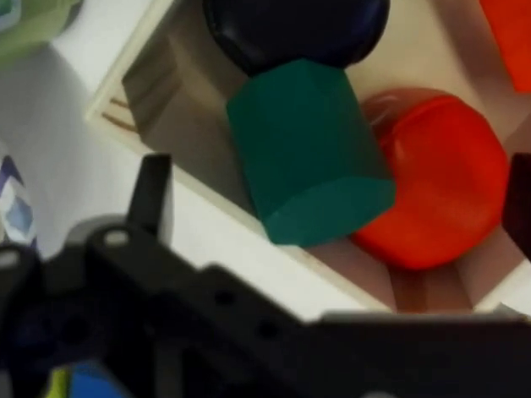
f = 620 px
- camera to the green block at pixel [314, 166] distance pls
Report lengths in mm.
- ~153mm
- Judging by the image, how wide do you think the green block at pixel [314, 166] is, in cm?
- ~3.5cm
